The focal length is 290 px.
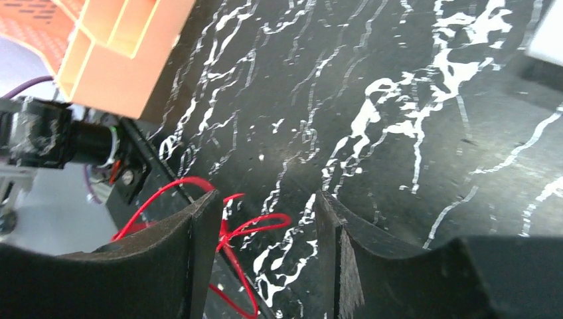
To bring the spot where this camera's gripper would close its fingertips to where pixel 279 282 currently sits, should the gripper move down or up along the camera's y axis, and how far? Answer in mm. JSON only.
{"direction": "down", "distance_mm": 89}

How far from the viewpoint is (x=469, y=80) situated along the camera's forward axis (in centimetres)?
19.2

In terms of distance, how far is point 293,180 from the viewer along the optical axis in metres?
0.259

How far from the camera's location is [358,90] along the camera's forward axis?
0.771ft

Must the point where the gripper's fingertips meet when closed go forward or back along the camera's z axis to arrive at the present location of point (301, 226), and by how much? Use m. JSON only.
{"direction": "forward", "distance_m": 0.100}

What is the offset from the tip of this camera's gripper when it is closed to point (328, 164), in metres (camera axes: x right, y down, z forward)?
(0.047, -0.016, 0.093)

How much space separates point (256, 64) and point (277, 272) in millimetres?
208

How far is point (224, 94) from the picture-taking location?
12.73 inches

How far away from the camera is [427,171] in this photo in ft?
0.654

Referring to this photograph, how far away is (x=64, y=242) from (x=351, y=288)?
611mm

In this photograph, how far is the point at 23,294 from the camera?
38 mm

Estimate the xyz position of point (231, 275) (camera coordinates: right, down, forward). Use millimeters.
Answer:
(-51, 113, 286)

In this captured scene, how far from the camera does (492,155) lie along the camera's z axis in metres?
0.180

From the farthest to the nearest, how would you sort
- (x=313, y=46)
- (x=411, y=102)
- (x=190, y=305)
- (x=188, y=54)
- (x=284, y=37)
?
(x=188, y=54) > (x=284, y=37) > (x=313, y=46) > (x=411, y=102) > (x=190, y=305)

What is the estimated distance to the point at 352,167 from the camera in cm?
23.0

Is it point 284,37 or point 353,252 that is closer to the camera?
point 353,252

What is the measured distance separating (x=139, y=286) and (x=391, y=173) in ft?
0.621

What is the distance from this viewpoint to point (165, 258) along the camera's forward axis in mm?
74

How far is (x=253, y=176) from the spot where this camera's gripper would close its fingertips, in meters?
0.137

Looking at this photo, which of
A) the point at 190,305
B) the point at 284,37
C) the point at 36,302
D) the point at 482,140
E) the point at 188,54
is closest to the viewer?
the point at 36,302

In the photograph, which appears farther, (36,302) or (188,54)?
(188,54)

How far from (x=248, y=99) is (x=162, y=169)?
0.157 metres

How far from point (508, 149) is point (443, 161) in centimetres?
3.7

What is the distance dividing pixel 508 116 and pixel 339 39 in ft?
0.463

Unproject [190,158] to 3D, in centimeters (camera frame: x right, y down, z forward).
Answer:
(-10.8, -0.5, 34.1)

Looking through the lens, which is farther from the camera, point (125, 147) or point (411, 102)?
point (125, 147)

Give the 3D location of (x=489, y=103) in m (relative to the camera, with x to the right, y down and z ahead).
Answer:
(0.134, -0.038, 0.184)
